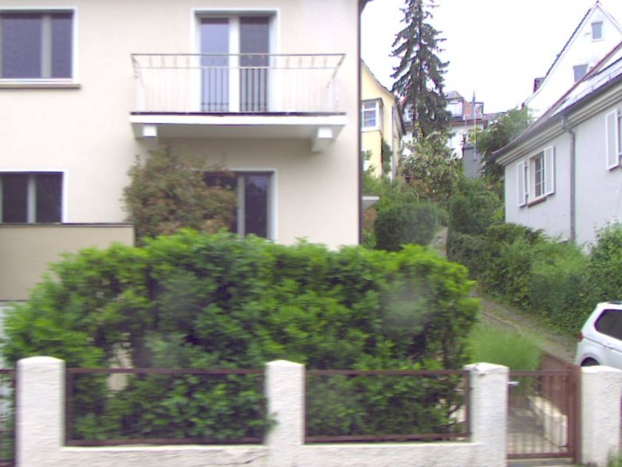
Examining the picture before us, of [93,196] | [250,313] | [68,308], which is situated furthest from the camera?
[93,196]

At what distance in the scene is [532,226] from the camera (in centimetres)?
2251

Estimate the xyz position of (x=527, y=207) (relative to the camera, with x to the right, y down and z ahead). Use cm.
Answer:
(751, -77, 2787)

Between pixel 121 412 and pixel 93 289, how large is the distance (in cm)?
130

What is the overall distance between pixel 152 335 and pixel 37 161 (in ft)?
25.3

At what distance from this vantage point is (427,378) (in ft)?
27.0

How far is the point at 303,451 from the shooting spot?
7154 millimetres

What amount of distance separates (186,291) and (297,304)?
1306mm

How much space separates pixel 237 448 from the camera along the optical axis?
6.85 metres

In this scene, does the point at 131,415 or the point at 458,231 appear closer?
the point at 131,415

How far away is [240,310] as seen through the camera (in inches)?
292

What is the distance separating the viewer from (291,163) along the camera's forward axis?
563 inches

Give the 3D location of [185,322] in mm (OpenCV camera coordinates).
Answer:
(-1301, 886, 7436)

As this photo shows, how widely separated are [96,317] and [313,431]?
8.23 ft

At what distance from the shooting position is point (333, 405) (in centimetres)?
753

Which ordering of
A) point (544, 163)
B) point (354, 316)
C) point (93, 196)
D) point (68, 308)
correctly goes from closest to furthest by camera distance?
point (68, 308), point (354, 316), point (93, 196), point (544, 163)

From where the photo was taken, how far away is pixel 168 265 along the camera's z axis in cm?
738

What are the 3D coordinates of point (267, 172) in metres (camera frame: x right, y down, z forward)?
(-0.86, -1.13, 14.35)

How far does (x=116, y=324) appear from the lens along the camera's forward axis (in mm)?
7679

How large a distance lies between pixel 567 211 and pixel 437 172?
2771 centimetres

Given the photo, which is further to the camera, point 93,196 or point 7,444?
point 93,196

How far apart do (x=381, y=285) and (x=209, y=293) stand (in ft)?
6.40

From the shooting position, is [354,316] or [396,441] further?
[354,316]
